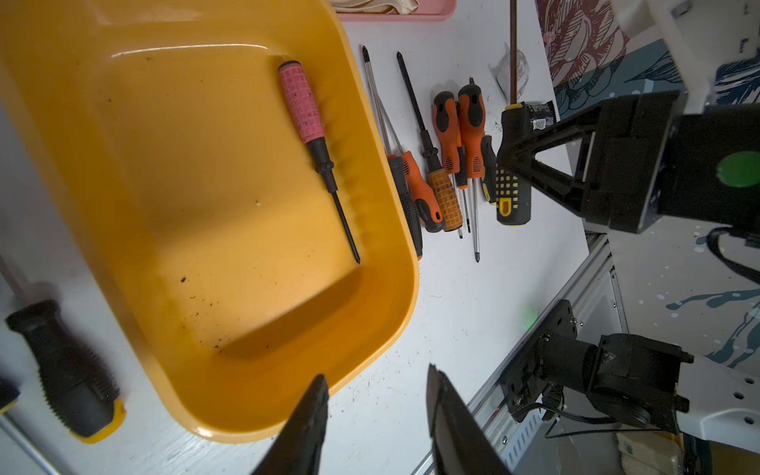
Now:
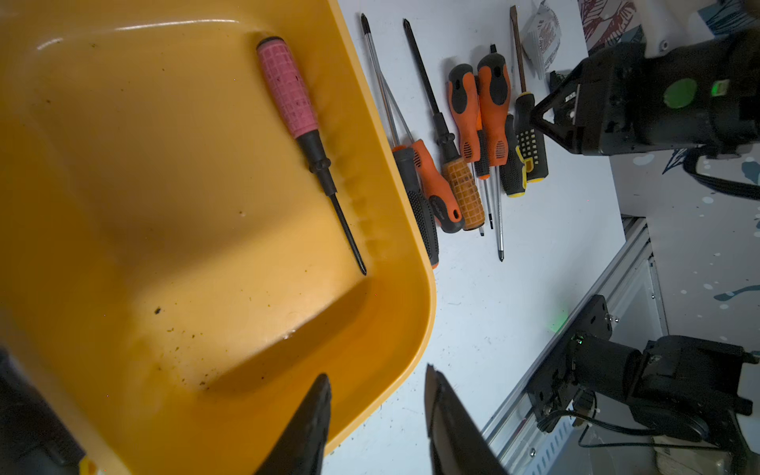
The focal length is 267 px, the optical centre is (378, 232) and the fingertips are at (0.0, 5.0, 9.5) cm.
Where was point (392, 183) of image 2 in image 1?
[385, 181]
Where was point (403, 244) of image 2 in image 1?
[392, 233]
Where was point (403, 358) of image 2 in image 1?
[386, 333]
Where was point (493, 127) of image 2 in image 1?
[471, 145]
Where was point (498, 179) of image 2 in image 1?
[476, 189]
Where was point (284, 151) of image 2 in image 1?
[295, 153]
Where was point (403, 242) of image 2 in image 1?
[392, 232]
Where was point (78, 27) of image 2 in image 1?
[139, 44]
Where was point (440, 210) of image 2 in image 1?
[424, 212]
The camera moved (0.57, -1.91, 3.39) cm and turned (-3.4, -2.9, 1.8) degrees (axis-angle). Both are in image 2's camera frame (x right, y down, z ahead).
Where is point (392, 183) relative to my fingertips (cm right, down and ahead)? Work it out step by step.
In image 1: (385, 181)
Lens distortion: small
With the camera's turn undone = (385, 181) rotated by (3.4, 2.9, -1.8) degrees = (397, 164)
Disparity in y = 164 - 183 = -19 px
Pixels from centre = 164 - 232 = -68 px
Depth = (focal length * move down - pixels from centre * move ahead) / disparity = (267 * (-1.91) - (-68) * 3.39) / (-19) = (-509.97 - (-230.52)) / (-19) = -279.45 / (-19) = 14.7 cm
Right of the camera ~ 0.8 cm
Down from the camera ~ -2.5 cm
Offset = (right, down, depth) - fingertips = (0.8, -2.5, 14.7) - (0.0, 5.0, 9.5) = (0.8, -7.5, 5.2) cm
Between the fingers? no
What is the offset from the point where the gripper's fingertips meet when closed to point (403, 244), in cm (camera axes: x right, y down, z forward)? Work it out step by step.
In image 1: (392, 233)
Lens distortion: small
With the camera's turn undone = (392, 233) rotated by (3.4, 2.9, -1.8) degrees = (405, 216)
Disparity in y = 216 - 244 = -28 px
Pixels from centre = 216 - 232 = -16 px
Depth = (focal length * move down - pixels from centre * move ahead) / disparity = (267 * (-1.91) - (-16) * 3.39) / (-28) = (-509.97 - (-54.24)) / (-28) = -455.73 / (-28) = 16.3 cm
Right of the camera = (x - centre x) * depth / focal length = (403 - 378) * 16.3 / 267 = 1.5 cm
Down from the camera = (y - centre y) * depth / focal length = (244 - 232) * 16.3 / 267 = 0.7 cm
Offset = (right, down, depth) - fingertips = (1.5, 0.7, 16.3) - (0.0, 5.0, 9.5) = (1.5, -4.3, 6.8) cm
Between the fingers? no
